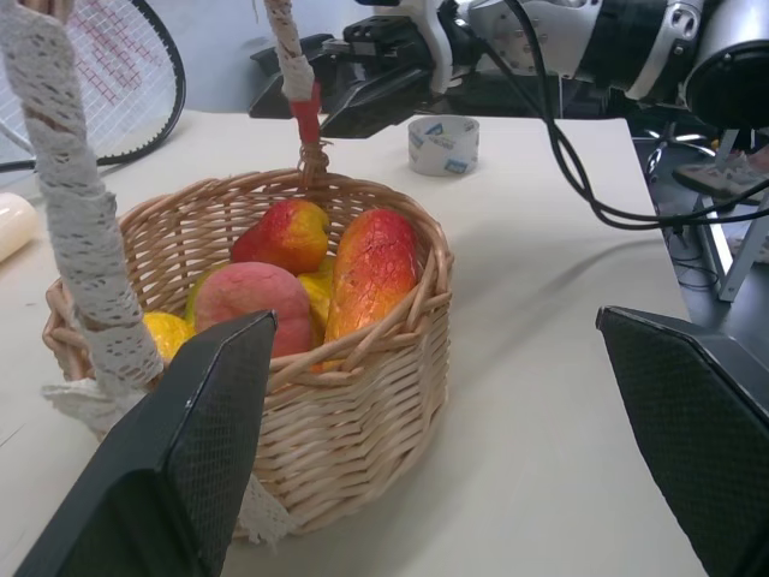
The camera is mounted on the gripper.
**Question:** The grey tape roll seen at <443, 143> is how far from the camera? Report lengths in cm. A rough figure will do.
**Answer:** approx. 55 centimetres

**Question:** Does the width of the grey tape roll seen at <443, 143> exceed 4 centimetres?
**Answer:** yes

